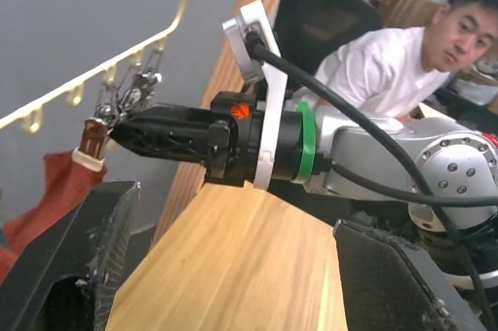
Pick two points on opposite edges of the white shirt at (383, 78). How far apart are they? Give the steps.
Real size: about 24.8 cm
Edges: (361, 37), (403, 114)
Size in pixels = sqrt((403 - 361)^2 + (114 - 37)^2) = 88 px
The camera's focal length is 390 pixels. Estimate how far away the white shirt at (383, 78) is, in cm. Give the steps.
Depth = focal length * real size / size in pixels = 390 * 24.8 / 88 = 109.9 cm
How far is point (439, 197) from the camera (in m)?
0.224
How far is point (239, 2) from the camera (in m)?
0.485
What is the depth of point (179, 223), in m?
0.609
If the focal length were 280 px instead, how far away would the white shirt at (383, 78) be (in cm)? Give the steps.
Depth = focal length * real size / size in pixels = 280 * 24.8 / 88 = 78.9 cm
